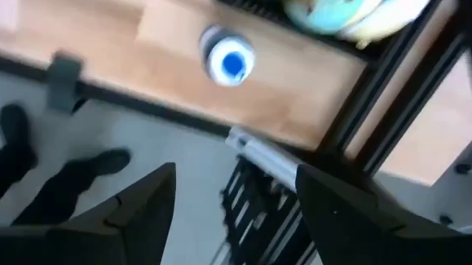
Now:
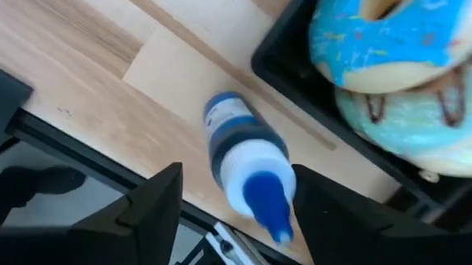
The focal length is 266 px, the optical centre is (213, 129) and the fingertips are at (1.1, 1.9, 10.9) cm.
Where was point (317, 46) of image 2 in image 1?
out of view
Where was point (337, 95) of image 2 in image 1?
[285, 6]
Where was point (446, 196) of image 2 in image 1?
[379, 56]
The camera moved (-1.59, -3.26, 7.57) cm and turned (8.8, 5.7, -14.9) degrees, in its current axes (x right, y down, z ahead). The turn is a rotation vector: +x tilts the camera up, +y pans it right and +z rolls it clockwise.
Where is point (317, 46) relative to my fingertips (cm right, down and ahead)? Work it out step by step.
In image 1: out of view, so can't triangulate
Estimated depth ≈ 13.9 cm
Right of the camera = (x − centre x) × depth ÷ focal length = (317 − 213) × 13.9 ÷ 266 = 5.4 cm
Down from the camera = (y − centre y) × depth ÷ focal length = (46 − 129) × 13.9 ÷ 266 = -4.3 cm
From the fingertips = (right, down, depth) − fingertips = (5.4, -4.3, 13.9) − (1.1, 1.9, 10.9) = (4.3, -6.2, 3.0) cm
Between the fingers? no
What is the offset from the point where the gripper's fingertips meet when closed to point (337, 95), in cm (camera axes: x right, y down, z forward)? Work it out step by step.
In image 1: (285, 6)
Lens distortion: small
Without the rotation = (285, 6) rotated by (-8.8, -5.7, 14.9) degrees = (276, 72)
Parallax in x = 276 − 337 = -61 px
Pixels from centre = 276 − 213 = 63 px
Depth = (focal length × move right − pixels from centre × move ahead) ÷ parallax = (266 × (-1.59) − 63 × 7.57) ÷ (-61) = (-422.94 − 476.91) ÷ (-61) = -899.85 ÷ (-61) = 14.8 cm
Right of the camera = (x − centre x) × depth ÷ focal length = (337 − 213) × 14.8 ÷ 266 = 6.9 cm
Down from the camera = (y − centre y) × depth ÷ focal length = (95 − 129) × 14.8 ÷ 266 = -1.9 cm
From the fingertips = (right, down, depth) − fingertips = (6.9, -1.9, 14.8) − (1.1, 1.9, 10.9) = (5.8, -3.8, 3.9) cm
Between the fingers? no
